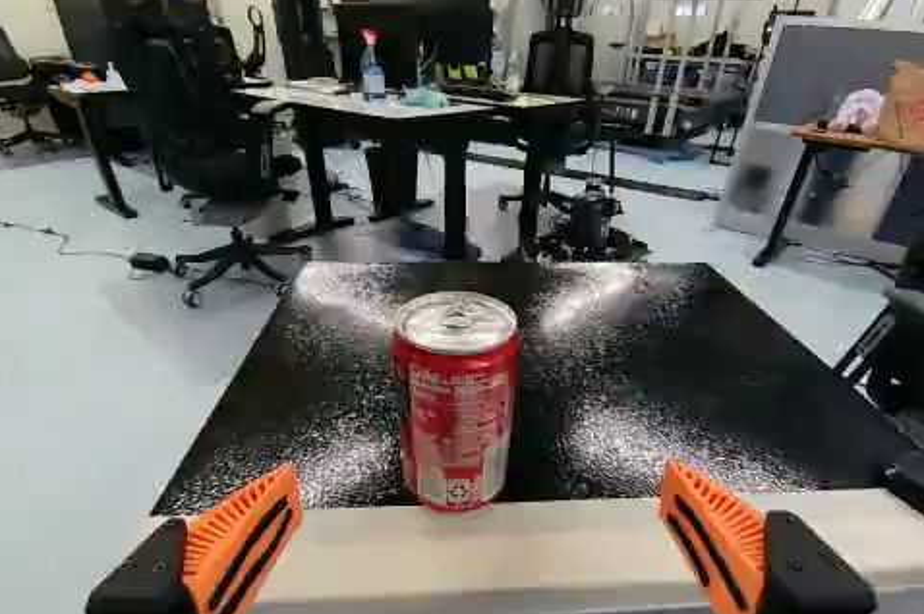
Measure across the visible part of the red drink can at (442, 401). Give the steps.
Physical size ~ 5.0 cm
Opposite edges: (404, 401), (513, 401)
Size in pixels = 513 - 404 = 109 px
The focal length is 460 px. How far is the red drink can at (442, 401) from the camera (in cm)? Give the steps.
Distance from the camera = focal length * physical size / size in pixels = 460 * 5.0 / 109 = 21.1 cm
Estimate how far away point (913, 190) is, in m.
2.557
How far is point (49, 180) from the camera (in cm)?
374.4
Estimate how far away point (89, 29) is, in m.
2.245
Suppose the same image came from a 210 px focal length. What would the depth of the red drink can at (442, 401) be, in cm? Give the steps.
Distance from the camera = focal length * physical size / size in pixels = 210 * 5.0 / 109 = 9.6 cm
